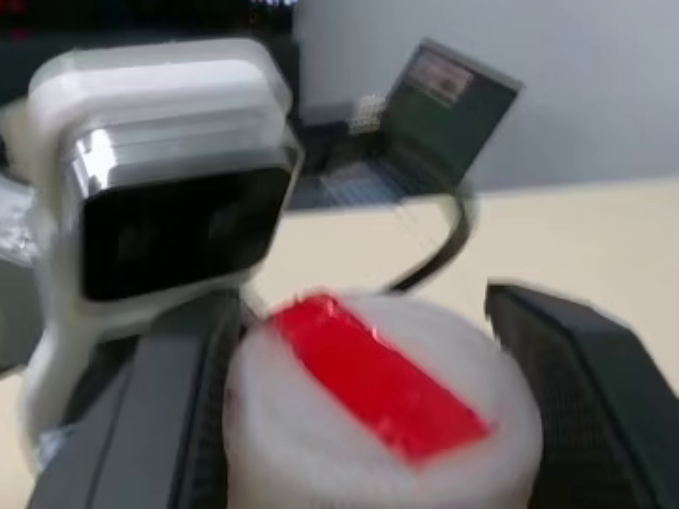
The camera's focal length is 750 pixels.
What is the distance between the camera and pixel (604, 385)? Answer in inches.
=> I'd say 3 inches.
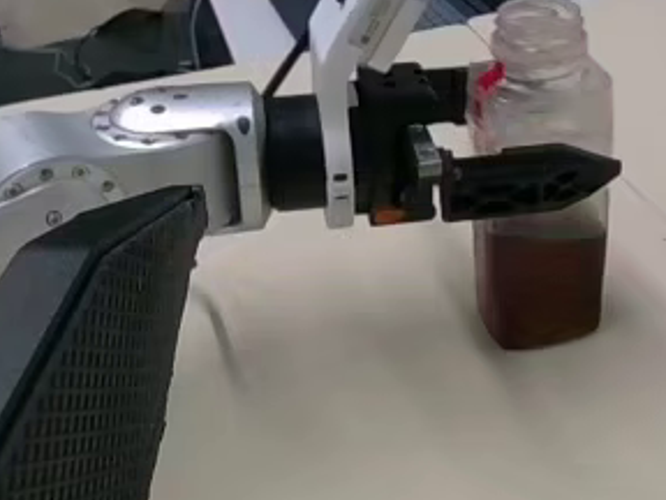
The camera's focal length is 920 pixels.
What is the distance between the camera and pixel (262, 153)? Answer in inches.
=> I'd say 14 inches.
